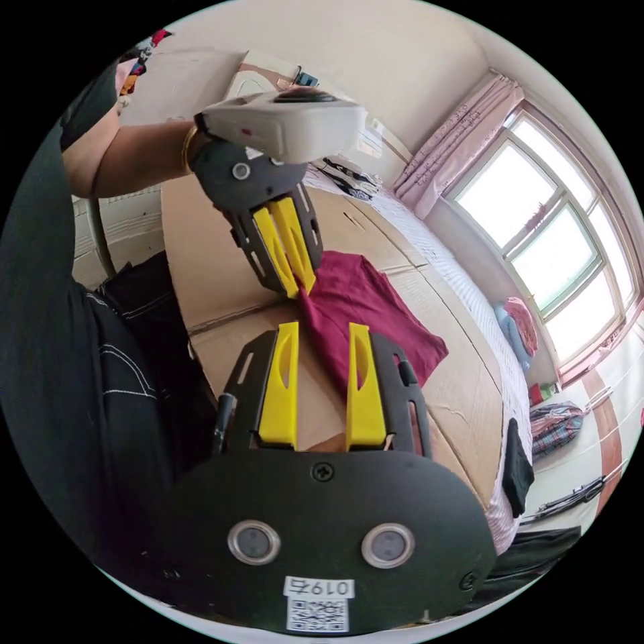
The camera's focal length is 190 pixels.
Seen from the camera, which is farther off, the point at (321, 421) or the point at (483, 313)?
The point at (483, 313).
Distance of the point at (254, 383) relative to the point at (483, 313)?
143.7 centimeters.
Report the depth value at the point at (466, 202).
146.9 centimeters.
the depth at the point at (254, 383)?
7.7 centimeters.
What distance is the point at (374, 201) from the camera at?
102.5 centimeters.
